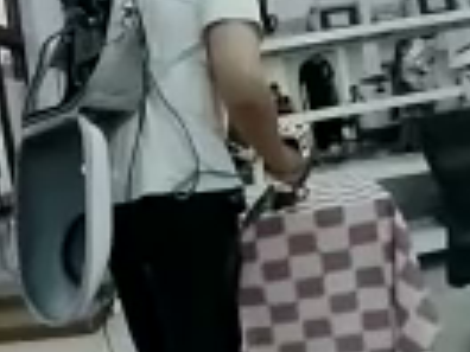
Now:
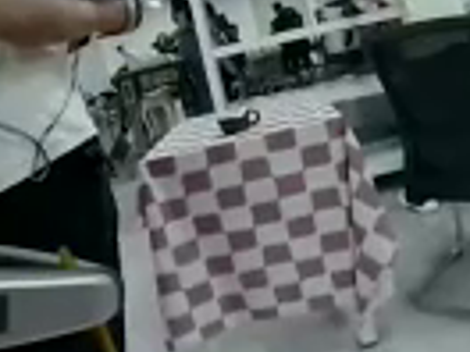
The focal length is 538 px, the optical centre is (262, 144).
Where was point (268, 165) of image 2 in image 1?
[315, 241]
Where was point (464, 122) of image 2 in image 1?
out of view
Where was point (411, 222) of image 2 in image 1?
[451, 304]
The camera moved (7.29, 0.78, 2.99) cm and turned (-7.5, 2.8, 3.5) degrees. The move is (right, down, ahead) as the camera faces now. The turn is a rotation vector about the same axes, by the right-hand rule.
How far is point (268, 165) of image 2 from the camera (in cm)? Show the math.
Match in image 1: (315, 241)
Lens distortion: small
With the camera's turn undone = (315, 241) rotated by (7.5, -2.8, -3.5) degrees = (292, 167)
Parallax in x = 292 − 268 = 24 px
Pixels from centre = 292 − 262 = 30 px
Depth = (focal length × move right − pixels from centre × move ahead) / parallax = (538 × 7.29 − 30 × 2.99) / 24 = (3922.02 − 89.7) / 24 = 3832.32 / 24 = 159.7 cm
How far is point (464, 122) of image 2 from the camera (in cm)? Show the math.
Match in image 1: out of view, so can't triangulate
Depth by eye ≈ 157.5 cm
